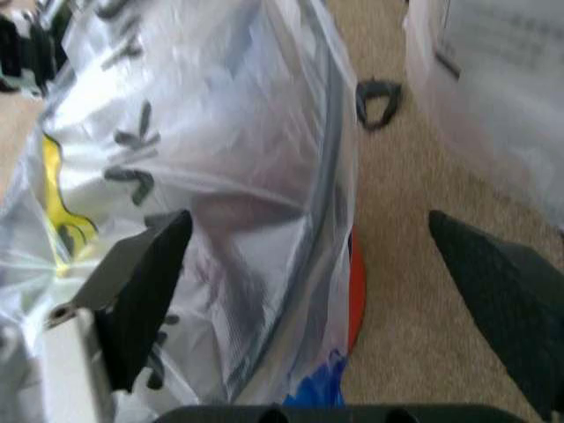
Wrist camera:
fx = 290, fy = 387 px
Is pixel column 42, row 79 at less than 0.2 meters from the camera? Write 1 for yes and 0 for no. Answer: 0
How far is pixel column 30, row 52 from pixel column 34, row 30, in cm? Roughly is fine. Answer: Approximately 2 centimeters
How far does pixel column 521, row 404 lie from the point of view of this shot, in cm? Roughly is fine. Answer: Approximately 27 centimeters
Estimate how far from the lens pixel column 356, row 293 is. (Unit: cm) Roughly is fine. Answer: Approximately 35 centimeters
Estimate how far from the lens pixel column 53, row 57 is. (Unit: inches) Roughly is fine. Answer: Approximately 12 inches
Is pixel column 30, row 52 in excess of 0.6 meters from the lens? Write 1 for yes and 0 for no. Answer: 0
